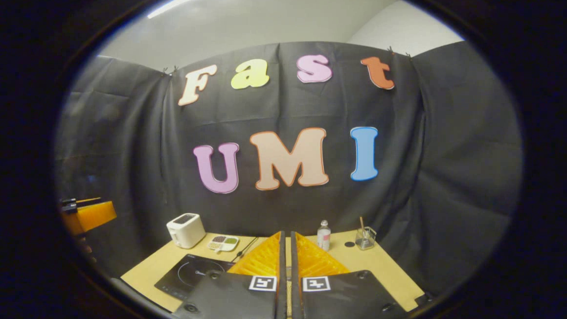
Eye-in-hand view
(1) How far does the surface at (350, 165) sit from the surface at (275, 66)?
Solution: 72.1 centimeters
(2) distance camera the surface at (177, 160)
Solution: 72.1 centimeters
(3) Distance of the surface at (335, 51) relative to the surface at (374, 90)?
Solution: 35.4 centimeters
